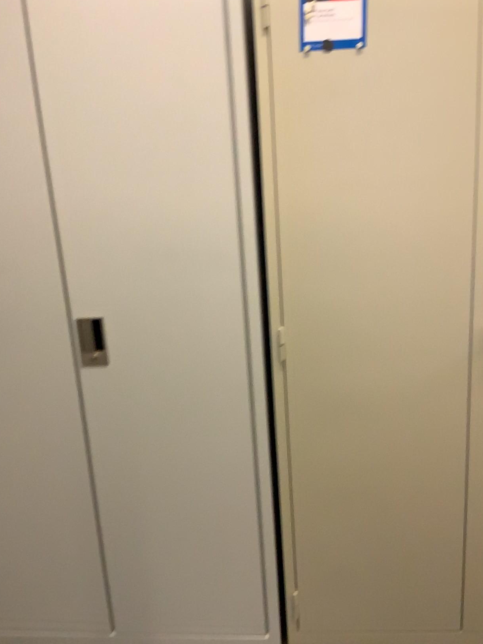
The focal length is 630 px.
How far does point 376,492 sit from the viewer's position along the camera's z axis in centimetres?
175

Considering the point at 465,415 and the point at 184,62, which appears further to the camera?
the point at 465,415

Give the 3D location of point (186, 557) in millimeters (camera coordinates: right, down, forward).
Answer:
(-157, 676, 1815)

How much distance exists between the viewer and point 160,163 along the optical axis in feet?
4.97

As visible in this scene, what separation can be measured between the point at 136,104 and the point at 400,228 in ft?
2.29

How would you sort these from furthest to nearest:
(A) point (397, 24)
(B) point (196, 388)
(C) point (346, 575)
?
1. (C) point (346, 575)
2. (B) point (196, 388)
3. (A) point (397, 24)

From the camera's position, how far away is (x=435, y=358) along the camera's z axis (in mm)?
1636

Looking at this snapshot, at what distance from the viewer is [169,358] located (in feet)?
5.42

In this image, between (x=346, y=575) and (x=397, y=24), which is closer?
(x=397, y=24)

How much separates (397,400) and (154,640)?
1.01m

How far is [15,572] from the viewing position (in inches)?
74.1

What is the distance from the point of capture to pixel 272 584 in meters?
1.82

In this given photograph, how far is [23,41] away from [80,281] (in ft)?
1.90

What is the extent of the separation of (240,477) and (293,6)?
119 centimetres

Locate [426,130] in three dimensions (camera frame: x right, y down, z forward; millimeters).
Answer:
(433, -446, 1487)

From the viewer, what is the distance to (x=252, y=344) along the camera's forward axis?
5.65ft

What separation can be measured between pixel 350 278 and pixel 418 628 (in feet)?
3.46

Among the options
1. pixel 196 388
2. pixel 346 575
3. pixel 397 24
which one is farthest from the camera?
pixel 346 575

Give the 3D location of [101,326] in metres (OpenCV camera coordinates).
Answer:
(-0.37, 0.01, 1.65)

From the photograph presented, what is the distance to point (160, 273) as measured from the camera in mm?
1587

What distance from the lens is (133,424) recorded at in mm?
1710

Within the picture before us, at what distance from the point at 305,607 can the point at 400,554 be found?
320 millimetres

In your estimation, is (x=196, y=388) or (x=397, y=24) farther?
(x=196, y=388)
